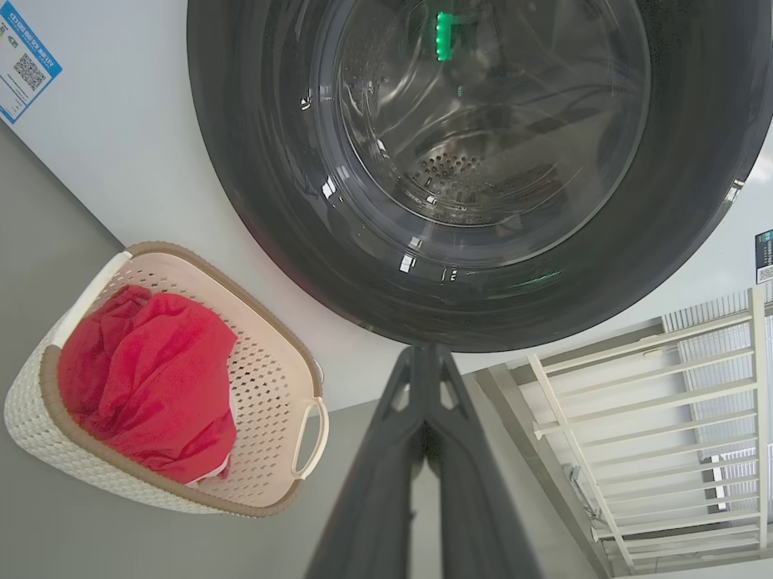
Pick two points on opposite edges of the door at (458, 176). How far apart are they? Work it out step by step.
Real span ≈ 47.7 cm
Edge pixels: (218, 176), (749, 176)
Span in the image = 749 - 218 = 531 px
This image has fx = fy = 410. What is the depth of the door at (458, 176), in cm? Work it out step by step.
Distance = focal length · real span / span in the image = 410 · 47.7 / 531 = 36.8 cm
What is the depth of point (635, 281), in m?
0.40
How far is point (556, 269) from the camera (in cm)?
42.1
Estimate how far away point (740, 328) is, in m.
1.44
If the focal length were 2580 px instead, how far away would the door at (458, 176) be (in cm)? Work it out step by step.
Distance = focal length · real span / span in the image = 2580 · 47.7 / 531 = 231.8 cm
